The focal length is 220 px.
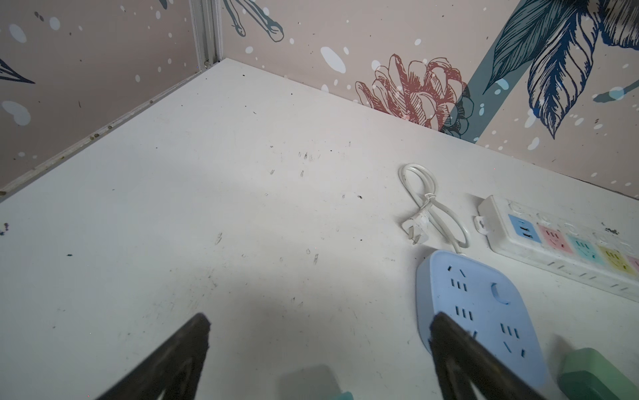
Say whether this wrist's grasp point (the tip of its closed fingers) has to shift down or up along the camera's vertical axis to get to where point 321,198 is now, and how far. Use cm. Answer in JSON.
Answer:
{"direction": "up", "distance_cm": 4.6}

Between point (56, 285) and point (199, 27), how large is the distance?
0.49 meters

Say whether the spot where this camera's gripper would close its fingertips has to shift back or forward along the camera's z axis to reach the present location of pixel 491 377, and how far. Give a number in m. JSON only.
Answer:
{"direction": "back", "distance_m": 0.031}

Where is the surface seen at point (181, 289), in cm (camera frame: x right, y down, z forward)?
(-11.5, 7.4, 18.8)

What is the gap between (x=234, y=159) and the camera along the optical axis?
0.30 m

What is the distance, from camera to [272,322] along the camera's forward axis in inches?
7.38

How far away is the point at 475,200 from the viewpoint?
1.178ft

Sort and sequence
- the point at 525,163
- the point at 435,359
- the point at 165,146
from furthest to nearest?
the point at 525,163
the point at 165,146
the point at 435,359

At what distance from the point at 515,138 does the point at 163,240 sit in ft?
2.22

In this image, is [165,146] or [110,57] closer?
[165,146]

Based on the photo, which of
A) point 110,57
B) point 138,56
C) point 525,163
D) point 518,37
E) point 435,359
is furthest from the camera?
point 525,163

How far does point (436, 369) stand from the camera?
0.294 feet

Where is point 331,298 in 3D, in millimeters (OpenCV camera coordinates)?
(13, 91, 210)

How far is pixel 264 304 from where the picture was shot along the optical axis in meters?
0.20

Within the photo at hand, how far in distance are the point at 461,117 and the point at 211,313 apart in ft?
1.88

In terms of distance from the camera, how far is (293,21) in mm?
453

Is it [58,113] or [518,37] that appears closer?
[58,113]

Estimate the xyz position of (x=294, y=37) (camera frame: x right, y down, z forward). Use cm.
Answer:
(-5.0, -30.7, 47.0)

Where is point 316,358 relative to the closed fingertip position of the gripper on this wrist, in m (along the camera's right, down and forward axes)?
(-0.001, 0.070, 0.084)

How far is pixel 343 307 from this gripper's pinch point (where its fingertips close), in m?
0.12

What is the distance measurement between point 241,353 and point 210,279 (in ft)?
0.20

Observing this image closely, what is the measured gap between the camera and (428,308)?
0.20m

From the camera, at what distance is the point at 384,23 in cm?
42.7

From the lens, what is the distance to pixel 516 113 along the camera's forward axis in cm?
47.5

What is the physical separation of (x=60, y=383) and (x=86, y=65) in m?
0.35

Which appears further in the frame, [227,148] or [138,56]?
[138,56]

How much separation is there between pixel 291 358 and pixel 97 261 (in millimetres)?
177
